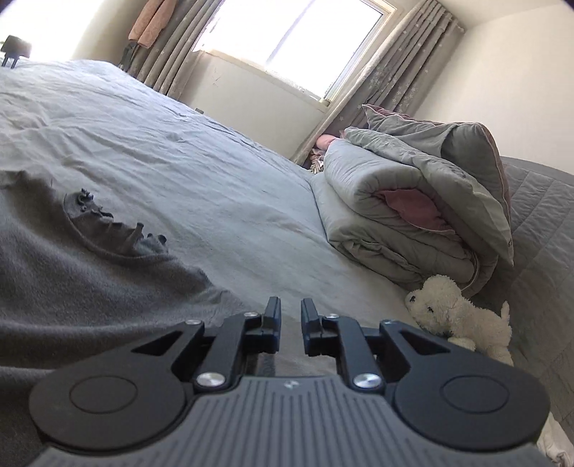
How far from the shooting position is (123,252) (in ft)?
0.685

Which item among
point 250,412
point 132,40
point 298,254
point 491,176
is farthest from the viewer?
point 132,40

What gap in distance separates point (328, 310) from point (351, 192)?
31.4cm

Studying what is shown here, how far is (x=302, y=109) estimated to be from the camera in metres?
2.182

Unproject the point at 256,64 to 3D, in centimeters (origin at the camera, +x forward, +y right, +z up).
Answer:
(205.5, -29.7, 159.1)

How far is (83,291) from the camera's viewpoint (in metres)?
0.157

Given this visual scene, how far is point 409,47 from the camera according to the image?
5.843 feet

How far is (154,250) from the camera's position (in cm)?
23.5

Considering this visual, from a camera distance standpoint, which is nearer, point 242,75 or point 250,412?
point 250,412

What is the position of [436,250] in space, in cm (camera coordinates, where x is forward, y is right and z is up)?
(59.4, 36.8, -3.1)

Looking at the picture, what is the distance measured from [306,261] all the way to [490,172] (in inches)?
21.95

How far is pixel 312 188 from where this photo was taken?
99.8 centimetres

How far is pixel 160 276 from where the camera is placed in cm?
22.0

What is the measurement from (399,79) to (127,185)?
2.445 m

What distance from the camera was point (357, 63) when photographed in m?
1.997

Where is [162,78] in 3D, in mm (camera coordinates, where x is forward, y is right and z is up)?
(1901, -1148, 1447)

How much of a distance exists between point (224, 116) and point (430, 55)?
2.068 meters

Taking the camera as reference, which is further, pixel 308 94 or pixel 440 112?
pixel 308 94

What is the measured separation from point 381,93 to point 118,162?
228.2 centimetres

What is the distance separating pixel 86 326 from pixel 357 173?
23.38 inches

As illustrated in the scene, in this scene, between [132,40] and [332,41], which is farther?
[332,41]

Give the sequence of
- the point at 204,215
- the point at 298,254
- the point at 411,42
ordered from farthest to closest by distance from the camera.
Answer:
1. the point at 411,42
2. the point at 298,254
3. the point at 204,215

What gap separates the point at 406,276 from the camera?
0.605m
